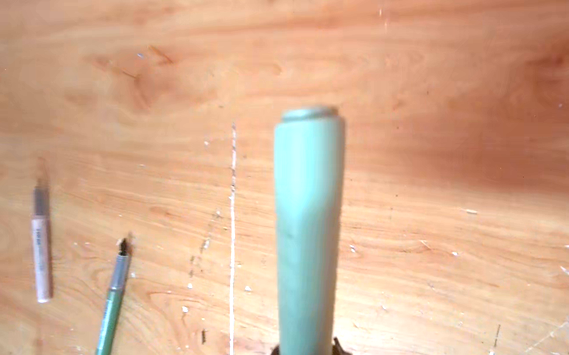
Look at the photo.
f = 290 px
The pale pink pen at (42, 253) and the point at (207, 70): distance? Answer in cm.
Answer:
25.4 cm.
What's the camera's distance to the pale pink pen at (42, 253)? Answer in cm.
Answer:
32.0 cm.
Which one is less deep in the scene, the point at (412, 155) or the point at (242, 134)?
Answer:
The point at (412, 155).
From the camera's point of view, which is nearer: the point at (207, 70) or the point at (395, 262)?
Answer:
The point at (395, 262).
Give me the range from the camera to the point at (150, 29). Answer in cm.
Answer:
28.5 cm.
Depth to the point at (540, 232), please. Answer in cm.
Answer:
13.8 cm.
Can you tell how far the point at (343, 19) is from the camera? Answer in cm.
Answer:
19.9 cm.
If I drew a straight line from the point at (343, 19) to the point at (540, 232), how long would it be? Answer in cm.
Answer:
16.6 cm.
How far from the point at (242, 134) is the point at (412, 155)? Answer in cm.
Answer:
12.3 cm.
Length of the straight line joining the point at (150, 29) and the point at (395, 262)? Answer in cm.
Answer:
28.1 cm.
